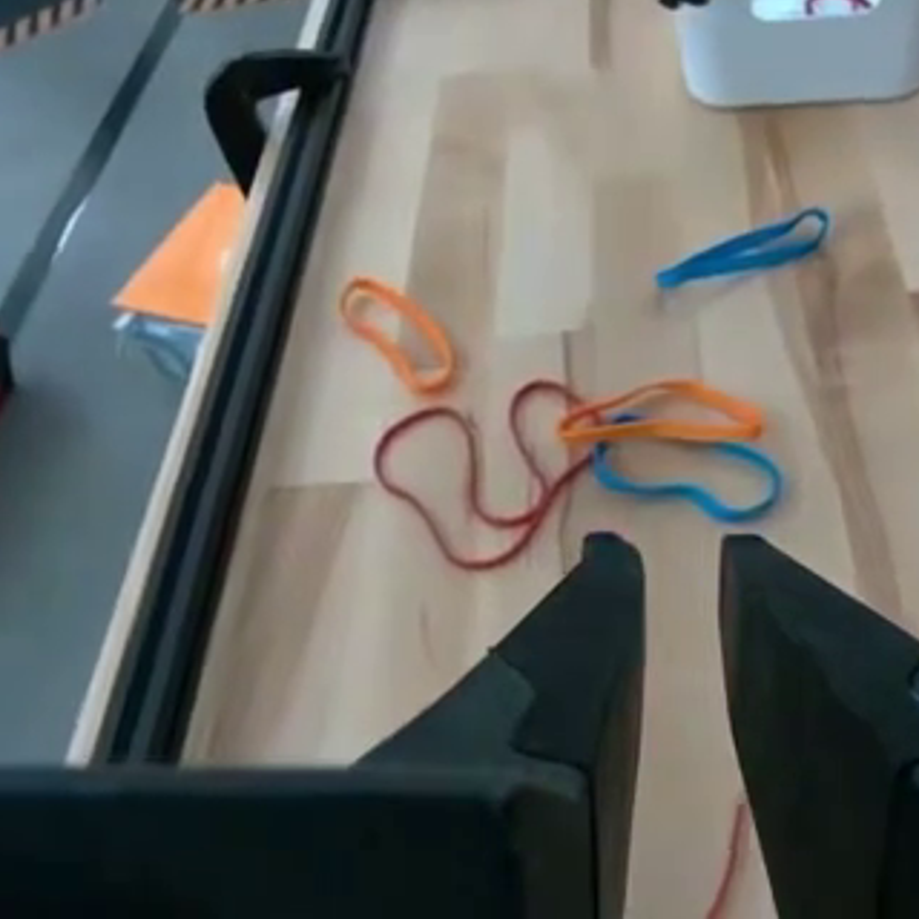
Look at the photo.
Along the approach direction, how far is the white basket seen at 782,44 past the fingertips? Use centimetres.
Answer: 37.9
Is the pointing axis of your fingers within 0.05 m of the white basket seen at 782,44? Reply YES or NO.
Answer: NO
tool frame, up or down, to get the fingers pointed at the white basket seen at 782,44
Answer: up
